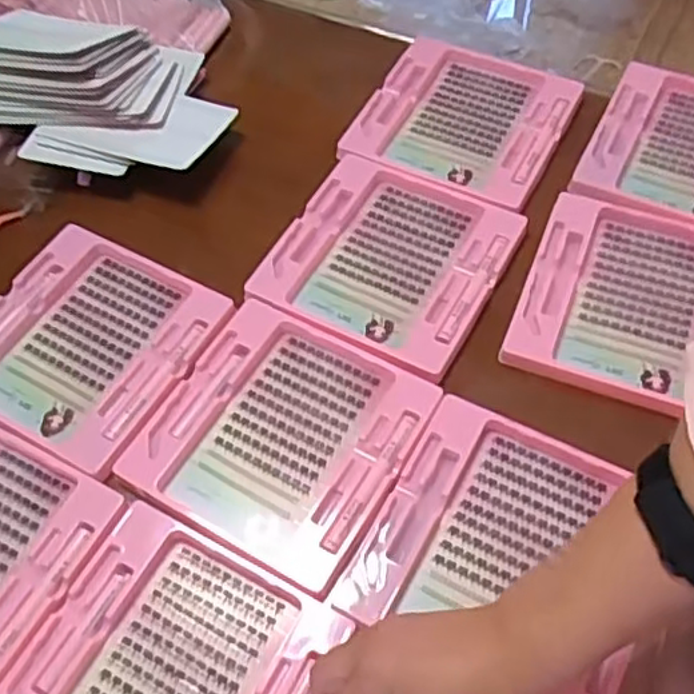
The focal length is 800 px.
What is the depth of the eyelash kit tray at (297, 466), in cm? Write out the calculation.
Edge pixels: (178, 383), (382, 501)
Actual size ≈ 18.5 cm
Size in the image = √((382 - 178)² + (501 - 383)²) = 236 px
Distance = focal length × actual size / size in the image = 800 × 18.5 / 236 = 62.7 cm
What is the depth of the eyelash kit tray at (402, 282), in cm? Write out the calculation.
Edge pixels: (291, 221), (482, 310)
Actual size ≈ 19.0 cm
Size in the image = √((482 - 291)² + (310 - 221)²) = 211 px
Distance = focal length × actual size / size in the image = 800 × 19.0 / 211 = 72.0 cm
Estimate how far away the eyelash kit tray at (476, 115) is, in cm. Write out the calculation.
Edge pixels: (374, 92), (556, 148)
Actual size ≈ 19.3 cm
Size in the image = √((556 - 374)² + (148 - 92)²) = 190 px
Distance = focal length × actual size / size in the image = 800 × 19.3 / 190 = 81.3 cm
